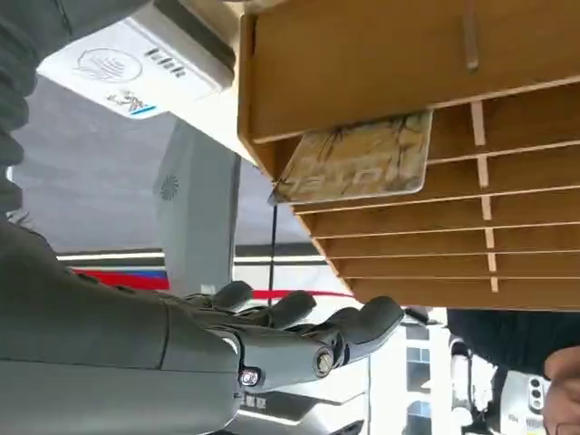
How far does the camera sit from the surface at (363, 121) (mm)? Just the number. 157
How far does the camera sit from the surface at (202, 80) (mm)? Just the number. 201
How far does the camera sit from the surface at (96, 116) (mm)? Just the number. 1944
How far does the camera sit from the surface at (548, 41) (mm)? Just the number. 127
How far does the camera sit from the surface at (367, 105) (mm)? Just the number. 154
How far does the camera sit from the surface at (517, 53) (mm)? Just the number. 131
